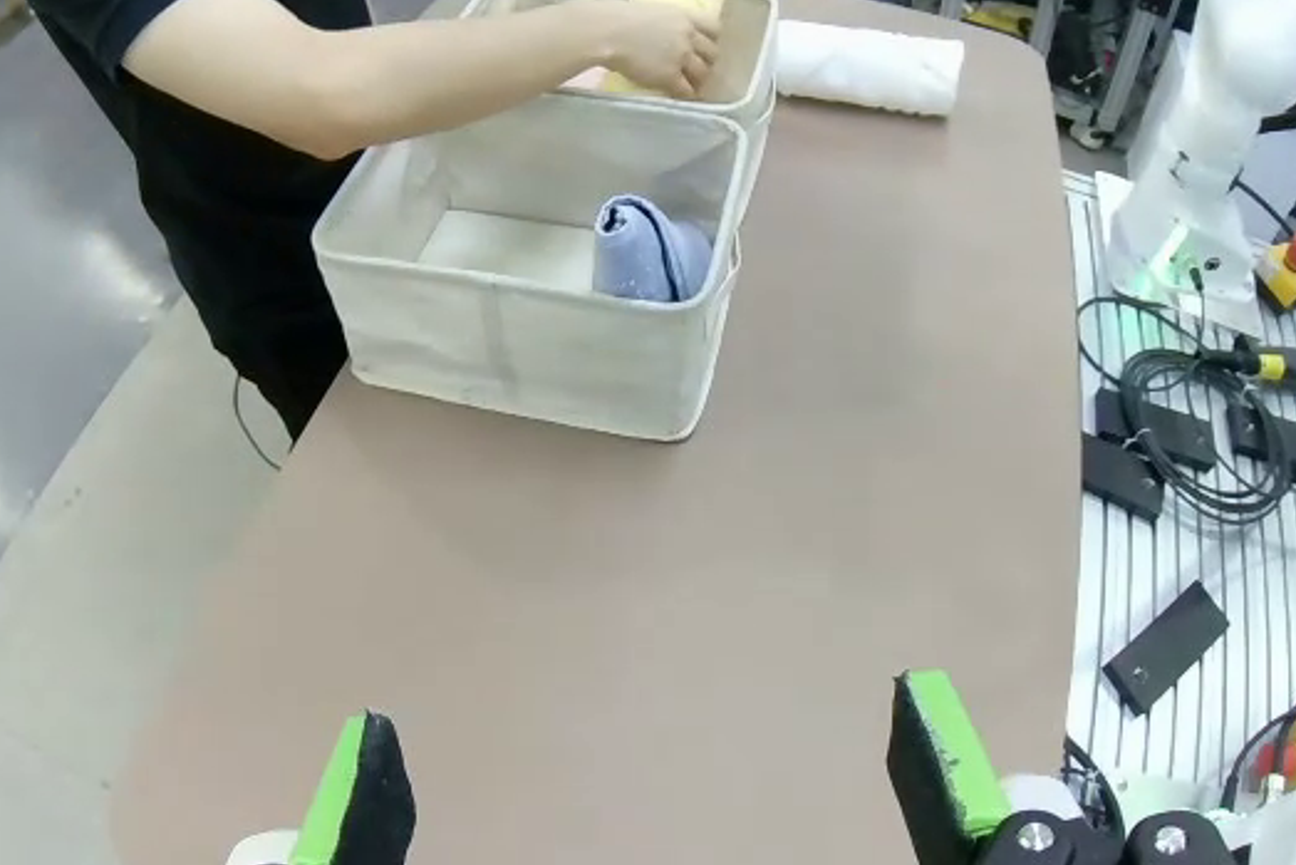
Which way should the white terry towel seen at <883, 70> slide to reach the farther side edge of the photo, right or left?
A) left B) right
A) left

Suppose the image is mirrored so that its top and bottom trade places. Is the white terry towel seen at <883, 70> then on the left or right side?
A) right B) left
A) right

